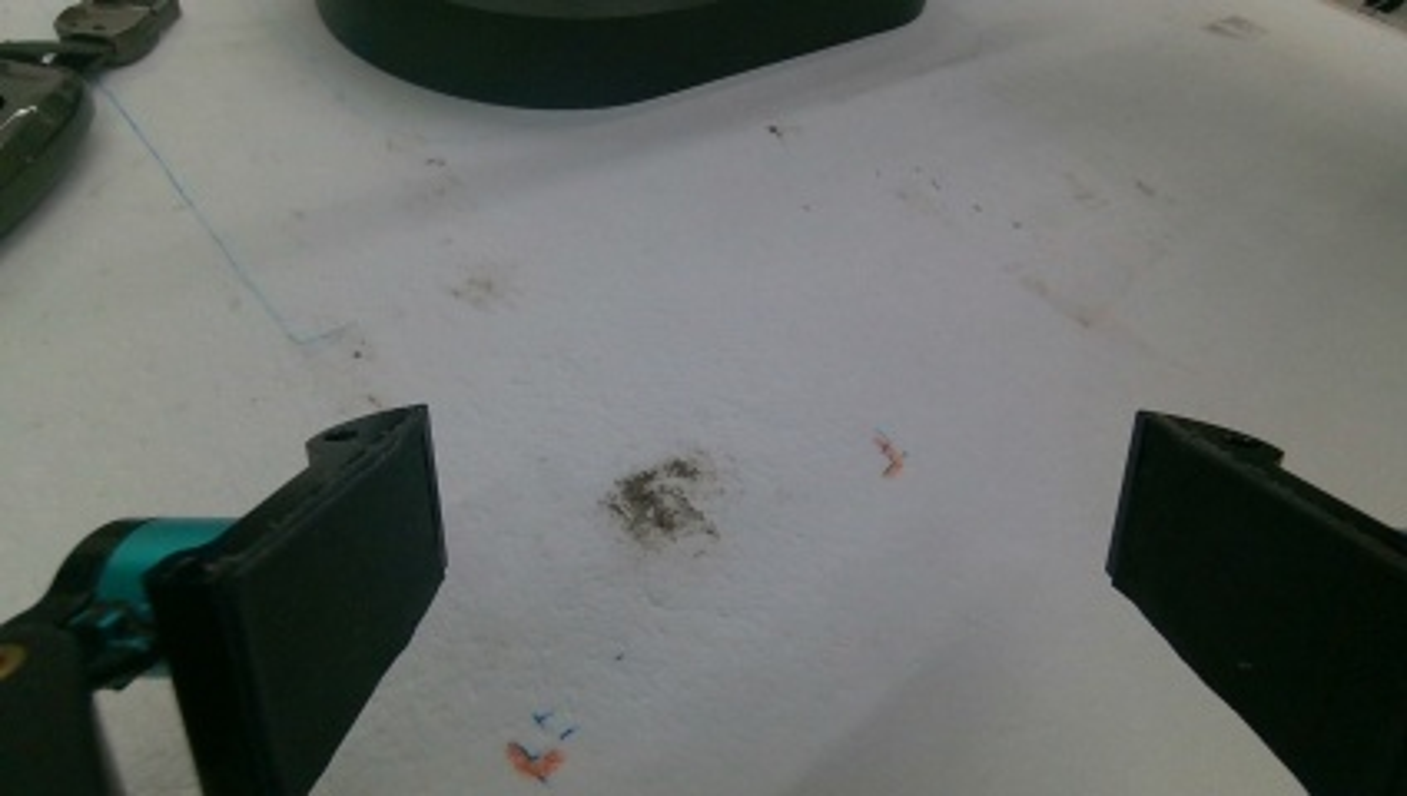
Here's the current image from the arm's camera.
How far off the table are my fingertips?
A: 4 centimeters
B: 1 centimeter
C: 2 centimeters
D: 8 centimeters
A
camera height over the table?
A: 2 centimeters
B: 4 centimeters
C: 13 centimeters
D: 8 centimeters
C
